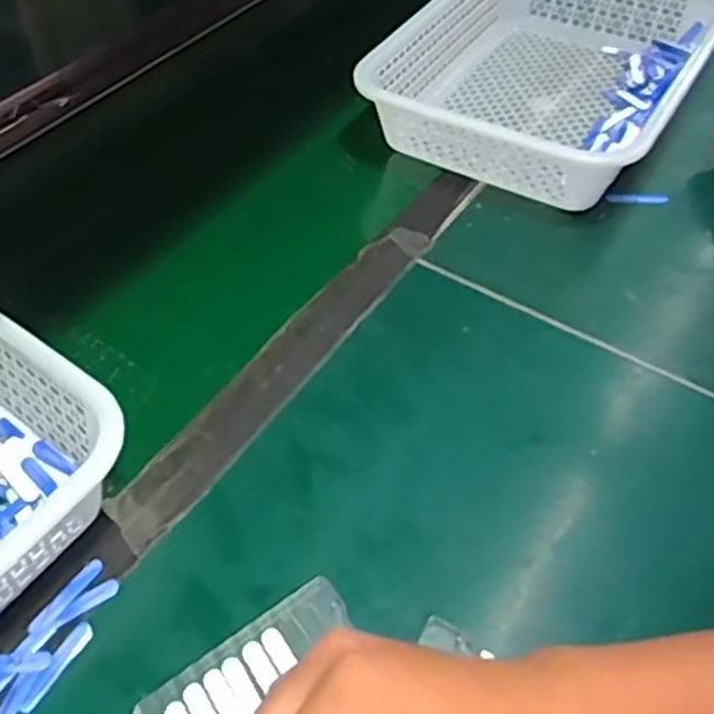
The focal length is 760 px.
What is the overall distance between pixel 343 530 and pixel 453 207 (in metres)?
0.331

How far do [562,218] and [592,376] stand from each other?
0.172 metres

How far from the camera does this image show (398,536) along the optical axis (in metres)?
0.478

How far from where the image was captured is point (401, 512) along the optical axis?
1.605 ft

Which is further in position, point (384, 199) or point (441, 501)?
point (384, 199)

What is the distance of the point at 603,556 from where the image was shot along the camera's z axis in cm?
48.0

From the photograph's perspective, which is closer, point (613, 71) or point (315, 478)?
point (315, 478)

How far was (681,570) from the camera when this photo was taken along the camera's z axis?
48.2 cm

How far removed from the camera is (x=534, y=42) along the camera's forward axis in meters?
0.859

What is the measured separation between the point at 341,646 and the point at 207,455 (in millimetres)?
242

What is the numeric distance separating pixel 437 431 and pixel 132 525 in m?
0.208

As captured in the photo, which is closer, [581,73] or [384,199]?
[384,199]

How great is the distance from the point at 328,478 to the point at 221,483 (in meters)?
0.069

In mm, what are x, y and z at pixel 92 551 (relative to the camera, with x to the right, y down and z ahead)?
(-162, 118, 473)

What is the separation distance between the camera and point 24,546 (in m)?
0.435

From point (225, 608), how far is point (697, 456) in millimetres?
318

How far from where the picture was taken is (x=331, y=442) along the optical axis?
0.521m

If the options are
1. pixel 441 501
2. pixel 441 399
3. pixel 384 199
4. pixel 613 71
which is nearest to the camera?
pixel 441 501

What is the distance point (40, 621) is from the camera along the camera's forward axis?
44.8 centimetres

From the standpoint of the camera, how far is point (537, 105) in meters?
0.781

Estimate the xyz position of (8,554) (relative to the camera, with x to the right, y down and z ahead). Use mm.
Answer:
(-196, 109, 431)

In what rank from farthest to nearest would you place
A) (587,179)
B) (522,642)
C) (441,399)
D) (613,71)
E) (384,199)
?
1. (613,71)
2. (384,199)
3. (587,179)
4. (441,399)
5. (522,642)

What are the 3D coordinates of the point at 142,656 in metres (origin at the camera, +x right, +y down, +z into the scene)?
(-0.119, 0.163, 0.435)
